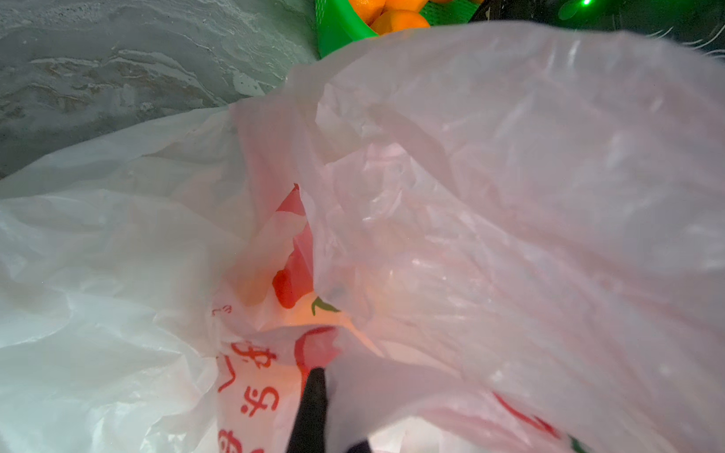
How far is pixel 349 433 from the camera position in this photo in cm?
6.8

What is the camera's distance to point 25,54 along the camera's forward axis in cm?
19.1

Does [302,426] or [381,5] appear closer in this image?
[302,426]

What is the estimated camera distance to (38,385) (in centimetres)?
13.6

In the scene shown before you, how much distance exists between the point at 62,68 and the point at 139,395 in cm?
23.0

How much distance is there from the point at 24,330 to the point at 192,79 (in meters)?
0.206

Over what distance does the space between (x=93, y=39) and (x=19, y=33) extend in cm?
4.5

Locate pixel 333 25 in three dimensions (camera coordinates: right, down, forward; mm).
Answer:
(-24, -155, 240)

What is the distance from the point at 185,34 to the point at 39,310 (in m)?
0.231

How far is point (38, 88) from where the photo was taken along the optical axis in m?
0.193

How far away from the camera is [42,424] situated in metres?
0.136

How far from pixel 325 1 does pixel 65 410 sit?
0.298 m

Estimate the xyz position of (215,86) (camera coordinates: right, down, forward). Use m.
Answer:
(-0.134, -0.120, 0.256)

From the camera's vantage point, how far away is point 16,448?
0.424ft

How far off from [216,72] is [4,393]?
24.9 centimetres

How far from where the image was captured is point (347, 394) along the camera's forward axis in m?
0.080

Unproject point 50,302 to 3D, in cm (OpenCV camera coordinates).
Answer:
(-16.4, 3.8, 14.1)

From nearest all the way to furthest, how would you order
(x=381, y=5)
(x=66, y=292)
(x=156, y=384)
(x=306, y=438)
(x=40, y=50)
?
1. (x=306, y=438)
2. (x=66, y=292)
3. (x=156, y=384)
4. (x=40, y=50)
5. (x=381, y=5)

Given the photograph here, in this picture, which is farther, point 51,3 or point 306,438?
point 51,3

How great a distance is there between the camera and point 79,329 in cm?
15.0

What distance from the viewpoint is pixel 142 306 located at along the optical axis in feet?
0.558

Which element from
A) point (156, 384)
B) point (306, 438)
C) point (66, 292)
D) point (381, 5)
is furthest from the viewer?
point (381, 5)

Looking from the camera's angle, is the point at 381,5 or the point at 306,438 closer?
the point at 306,438
